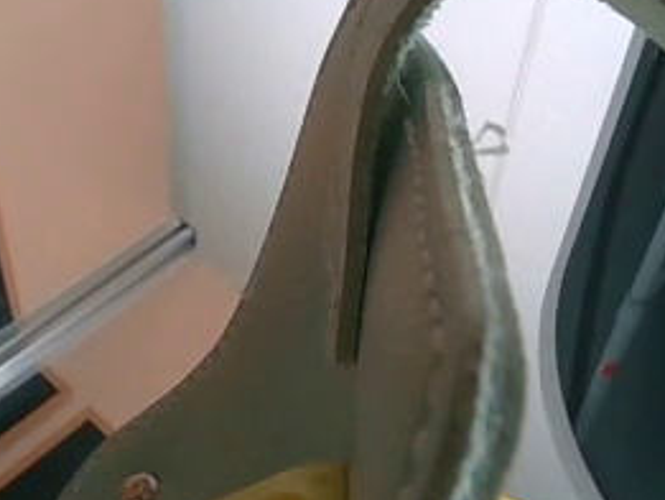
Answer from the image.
| the spot at pixel (54, 167) depth | 92 centimeters. |
| est. distance the spot at pixel (54, 167) to the spot at pixel (650, 315) | 198 centimeters. |
| farther one between the spot at pixel (561, 47) and the spot at pixel (248, 90) | The spot at pixel (248, 90). |
